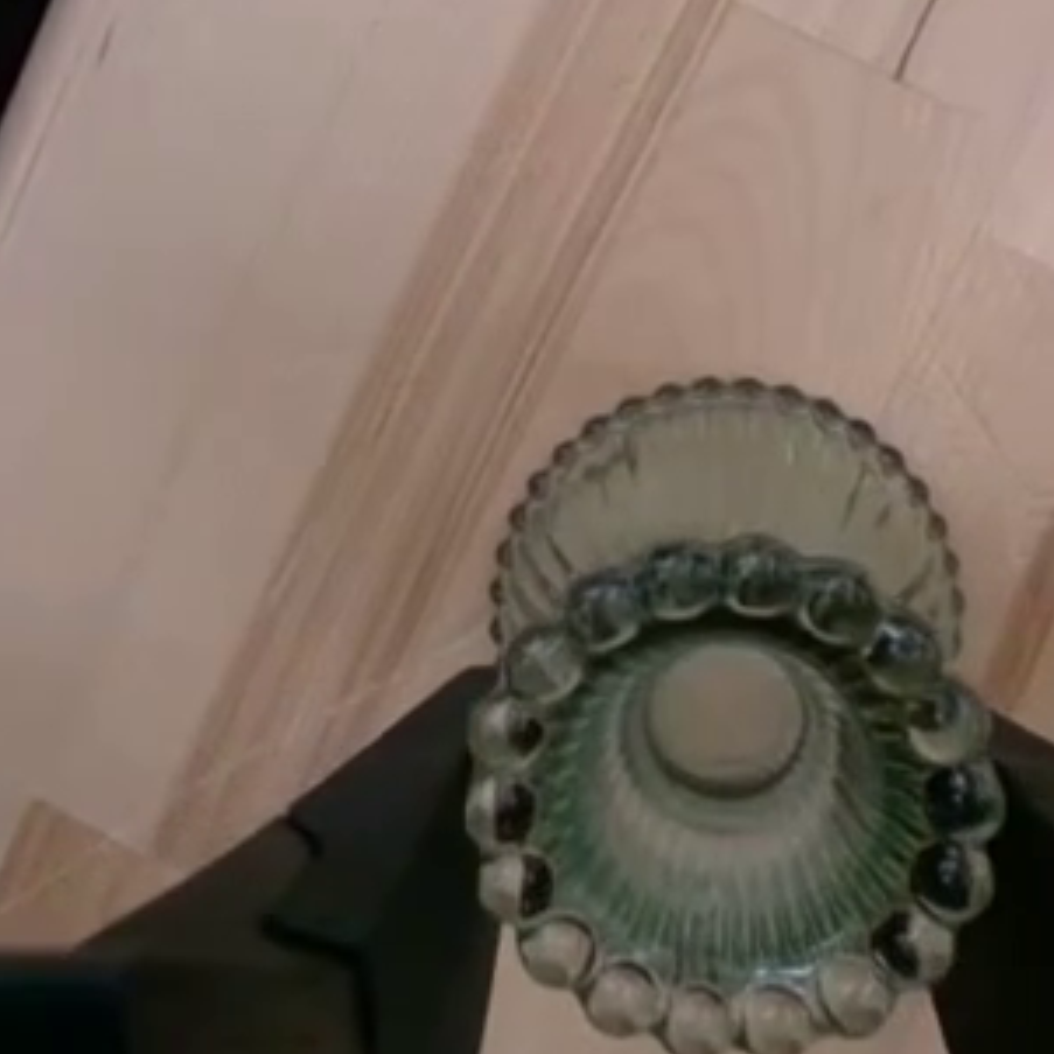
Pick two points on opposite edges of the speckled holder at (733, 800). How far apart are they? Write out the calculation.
Real size ≈ 3.4 cm
Edge pixels: (479, 769), (954, 683)
Size in the image = √((954 - 479)² + (769 - 683)²) = 483 px
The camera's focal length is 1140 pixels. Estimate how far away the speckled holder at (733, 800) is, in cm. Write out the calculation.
Distance = focal length × real size / size in the image = 1140 × 3.4 / 483 = 8.0 cm
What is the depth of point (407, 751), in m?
0.09
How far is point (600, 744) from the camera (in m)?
0.09
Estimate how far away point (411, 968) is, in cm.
6.9
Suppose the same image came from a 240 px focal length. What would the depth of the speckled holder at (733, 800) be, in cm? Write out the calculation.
Distance = focal length × real size / size in the image = 240 × 3.4 / 483 = 1.7 cm
